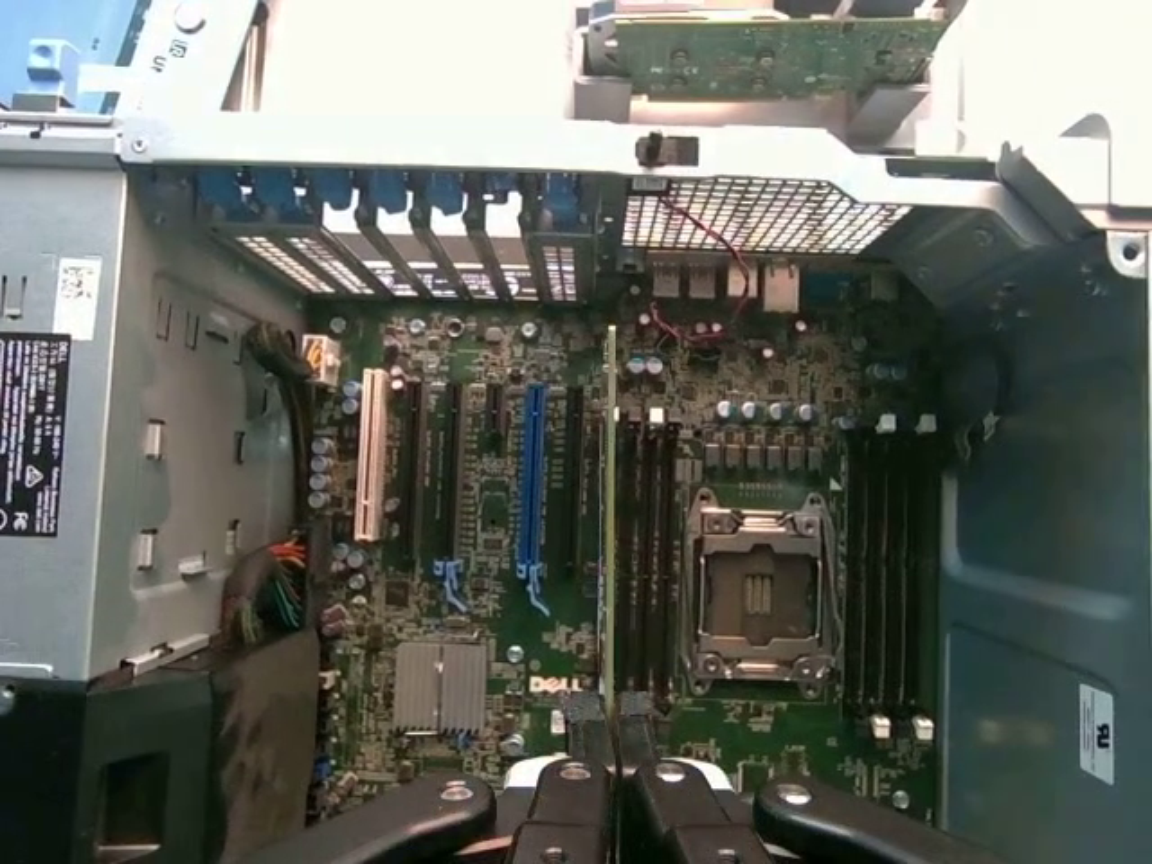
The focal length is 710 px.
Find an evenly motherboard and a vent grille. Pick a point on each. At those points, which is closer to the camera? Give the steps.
Evenly motherboard: at (753, 589), depth ≈ 35.5 cm
Vent grille: at (769, 216), depth ≈ 28.9 cm
Compare the depths: 28.9 < 35.5
Closer to the camera: vent grille
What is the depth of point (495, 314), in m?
0.369
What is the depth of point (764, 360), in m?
0.363
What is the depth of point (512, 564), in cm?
36.0
